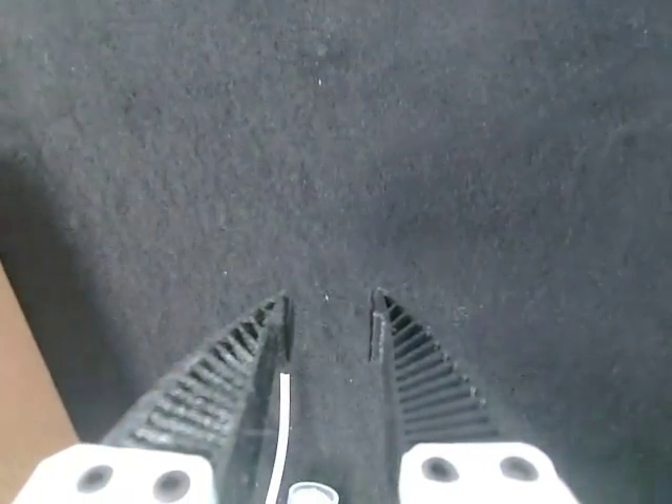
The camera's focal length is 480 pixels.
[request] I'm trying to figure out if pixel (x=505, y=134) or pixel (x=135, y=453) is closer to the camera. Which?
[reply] Pixel (x=135, y=453).
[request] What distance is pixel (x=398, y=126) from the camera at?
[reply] 17.3 cm.
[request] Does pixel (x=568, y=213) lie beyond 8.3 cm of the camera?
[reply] Yes.
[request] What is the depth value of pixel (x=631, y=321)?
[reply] 16.3 cm.
